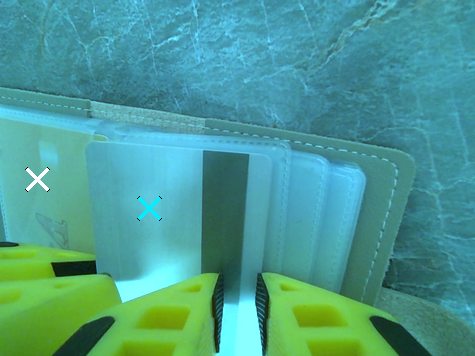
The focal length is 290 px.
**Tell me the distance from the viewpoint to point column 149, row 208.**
That's 90 millimeters.

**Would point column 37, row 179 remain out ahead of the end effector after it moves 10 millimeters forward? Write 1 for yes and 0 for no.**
1

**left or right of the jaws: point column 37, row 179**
Confirmed: left.

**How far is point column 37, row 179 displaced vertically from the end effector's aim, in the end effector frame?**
You need 23 millimeters up.

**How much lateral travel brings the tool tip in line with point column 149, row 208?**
Estimate: 29 millimeters to the left.

